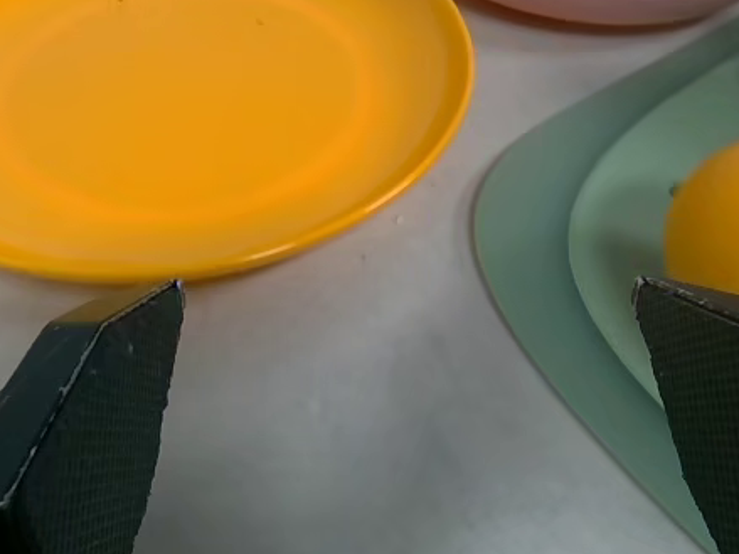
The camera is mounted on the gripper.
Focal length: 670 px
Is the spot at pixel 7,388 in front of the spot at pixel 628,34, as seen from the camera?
Yes
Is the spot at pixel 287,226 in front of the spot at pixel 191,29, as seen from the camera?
Yes
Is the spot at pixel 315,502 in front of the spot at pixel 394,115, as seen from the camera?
Yes
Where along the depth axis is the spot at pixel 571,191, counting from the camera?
Close to 7.9 in.
